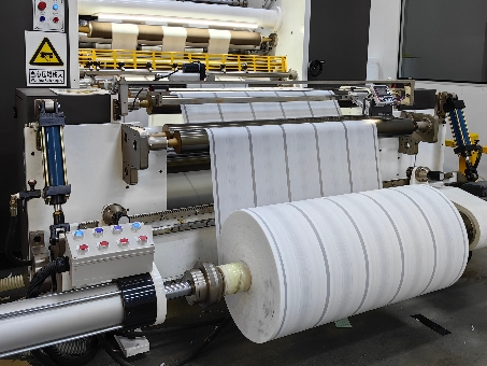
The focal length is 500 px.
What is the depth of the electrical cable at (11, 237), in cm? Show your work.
Opposite edges: (10, 215), (26, 265)
Physical span: about 21.9 cm
Span in the image = sqrt((26 - 10)^2 + (265 - 215)^2) = 52 px
Depth = focal length * physical span / span in the image = 500 * 21.9 / 52 = 210.6 cm
